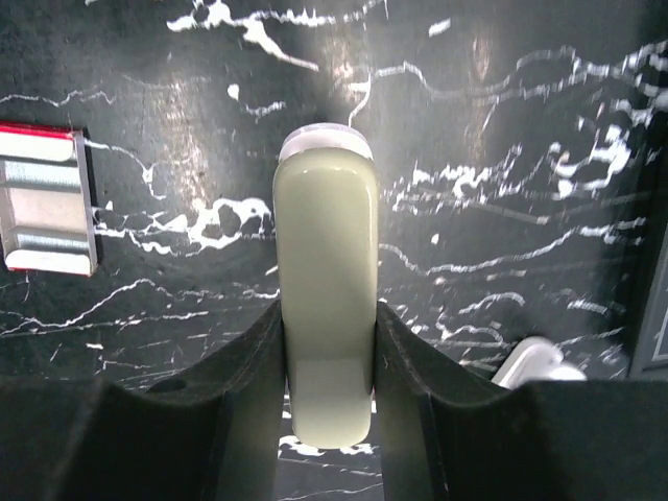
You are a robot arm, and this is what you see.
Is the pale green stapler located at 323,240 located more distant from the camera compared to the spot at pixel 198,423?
Yes.
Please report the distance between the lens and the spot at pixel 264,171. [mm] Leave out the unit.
200
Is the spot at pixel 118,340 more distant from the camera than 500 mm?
No.
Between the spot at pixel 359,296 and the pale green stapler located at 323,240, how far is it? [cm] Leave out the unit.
2.0
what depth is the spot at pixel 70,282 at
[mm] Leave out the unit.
215
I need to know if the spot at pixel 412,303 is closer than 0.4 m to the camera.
Yes.
